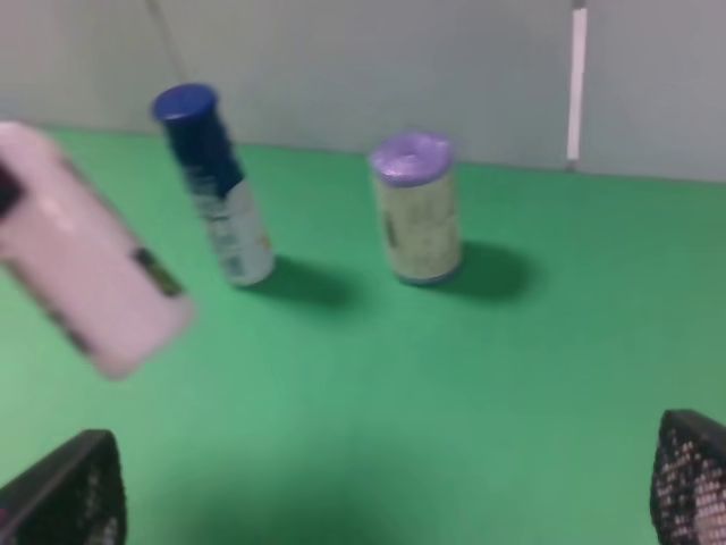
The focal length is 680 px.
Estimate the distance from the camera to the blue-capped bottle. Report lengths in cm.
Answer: 49.5 cm
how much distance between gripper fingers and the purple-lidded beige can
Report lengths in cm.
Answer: 38.3 cm
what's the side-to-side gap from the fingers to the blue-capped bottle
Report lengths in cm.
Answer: left 11.1 cm
